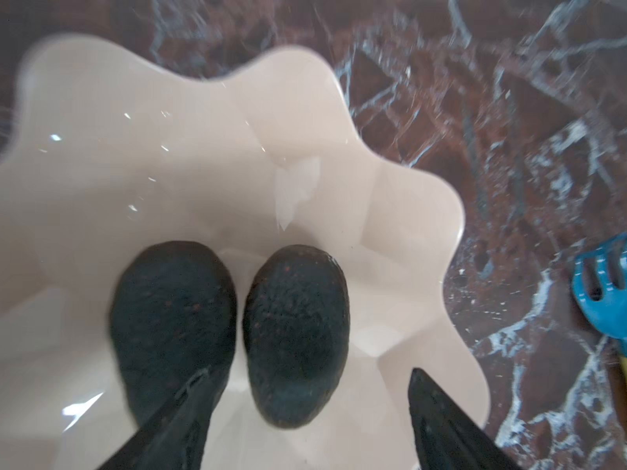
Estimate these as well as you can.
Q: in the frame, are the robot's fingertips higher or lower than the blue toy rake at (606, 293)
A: lower
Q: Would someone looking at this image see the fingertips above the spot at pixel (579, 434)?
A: yes
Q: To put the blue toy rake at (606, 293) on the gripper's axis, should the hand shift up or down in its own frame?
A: down
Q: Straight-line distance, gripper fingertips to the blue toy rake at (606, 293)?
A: 31.0 centimeters
